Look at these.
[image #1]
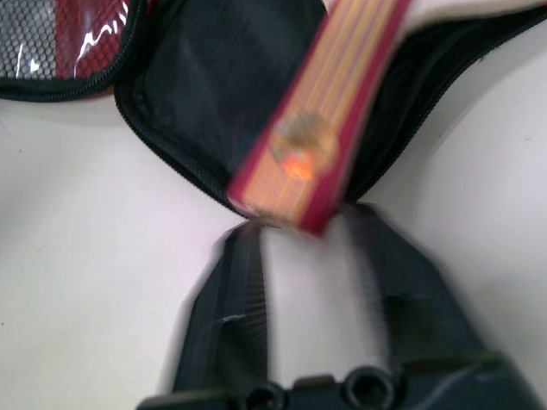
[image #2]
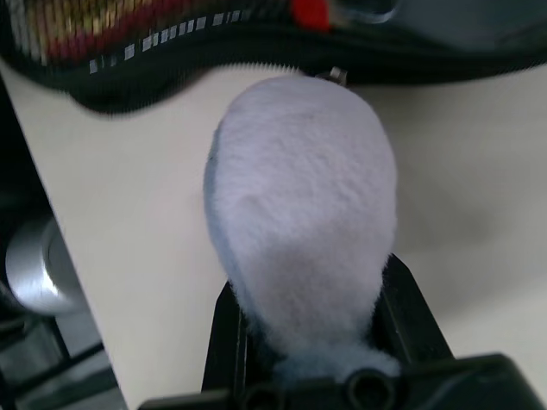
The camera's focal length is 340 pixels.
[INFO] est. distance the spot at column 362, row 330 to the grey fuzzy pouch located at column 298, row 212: 2.6 cm.
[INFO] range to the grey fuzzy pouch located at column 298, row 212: 6.1 cm.
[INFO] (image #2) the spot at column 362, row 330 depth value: 6.4 cm.
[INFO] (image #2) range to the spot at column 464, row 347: 13.3 cm.
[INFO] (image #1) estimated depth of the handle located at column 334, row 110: 9.9 cm.
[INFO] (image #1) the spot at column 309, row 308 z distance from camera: 9.7 cm.
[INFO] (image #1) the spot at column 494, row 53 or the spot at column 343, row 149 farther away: The spot at column 494, row 53.
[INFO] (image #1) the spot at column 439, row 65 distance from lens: 11.8 cm.
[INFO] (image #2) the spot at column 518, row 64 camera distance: 12.5 cm.
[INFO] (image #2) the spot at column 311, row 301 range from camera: 6.2 cm.
